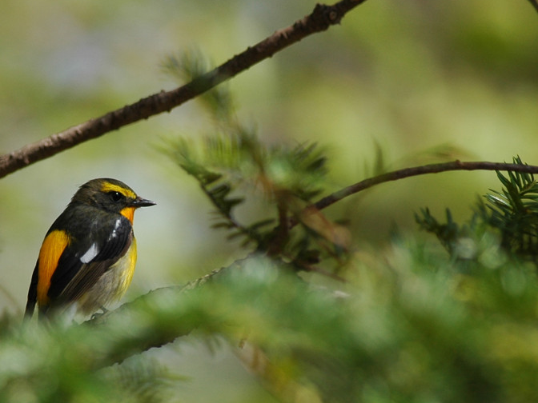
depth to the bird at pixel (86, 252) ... 70.7 cm
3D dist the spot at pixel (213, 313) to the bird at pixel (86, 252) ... 38.5 cm
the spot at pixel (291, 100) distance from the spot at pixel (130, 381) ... 62.4 cm
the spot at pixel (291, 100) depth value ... 95.4 cm
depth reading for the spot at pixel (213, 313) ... 33.6 cm
